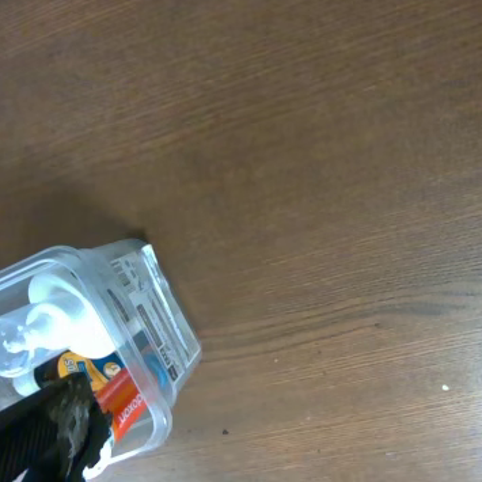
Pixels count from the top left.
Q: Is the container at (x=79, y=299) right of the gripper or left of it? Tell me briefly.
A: Left, that's it.
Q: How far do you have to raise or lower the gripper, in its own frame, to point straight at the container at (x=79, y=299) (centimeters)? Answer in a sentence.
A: It's 6 cm down in the gripper's frame.
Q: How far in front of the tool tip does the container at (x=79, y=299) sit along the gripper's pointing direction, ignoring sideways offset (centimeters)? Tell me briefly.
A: 14 cm along the approach axis.
